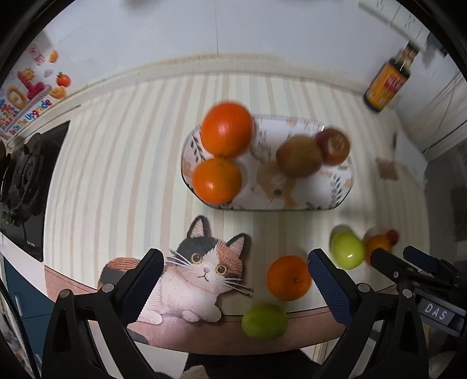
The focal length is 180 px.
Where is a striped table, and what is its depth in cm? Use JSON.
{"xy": [117, 163], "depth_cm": 27.7}
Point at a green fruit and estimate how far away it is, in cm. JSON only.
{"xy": [264, 320], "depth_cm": 18.1}
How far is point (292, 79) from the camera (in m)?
0.337
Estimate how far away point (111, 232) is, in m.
0.246
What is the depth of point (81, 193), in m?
0.261
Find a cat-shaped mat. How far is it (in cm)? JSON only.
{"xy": [198, 271], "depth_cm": 23.6}
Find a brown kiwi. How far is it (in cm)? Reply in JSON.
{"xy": [298, 156], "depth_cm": 21.7}
